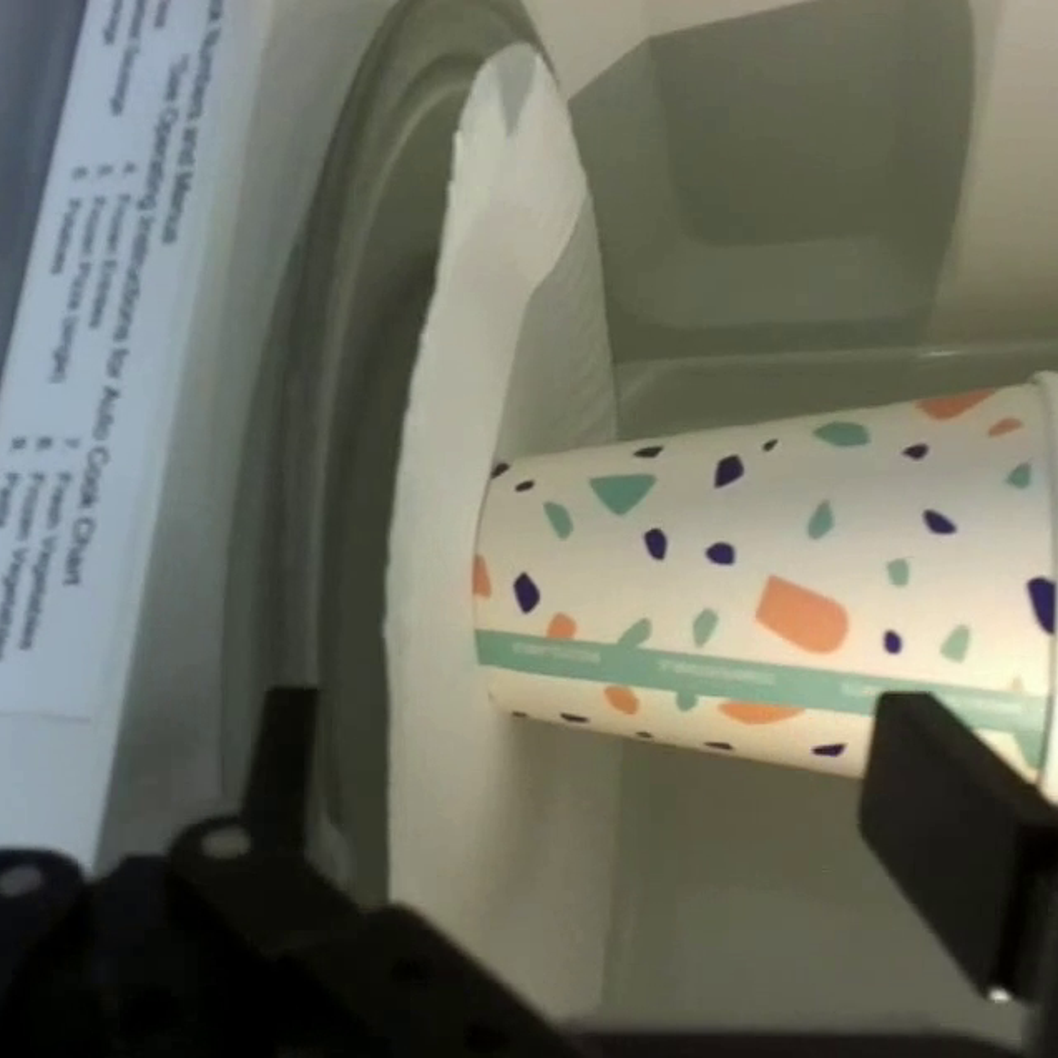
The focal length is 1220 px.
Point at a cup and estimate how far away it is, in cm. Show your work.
Location: (751, 575)
Edges: (776, 763), (785, 421)
Span in the image = √((785 − 776)² + (763 − 421)²) = 342 px
Real span ≈ 6.9 cm
Distance = focal length × real span ÷ span in the image = 1220 × 6.9 ÷ 342 = 24.6 cm
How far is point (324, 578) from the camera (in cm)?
19.2
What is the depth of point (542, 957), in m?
0.29
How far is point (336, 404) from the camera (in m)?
0.20
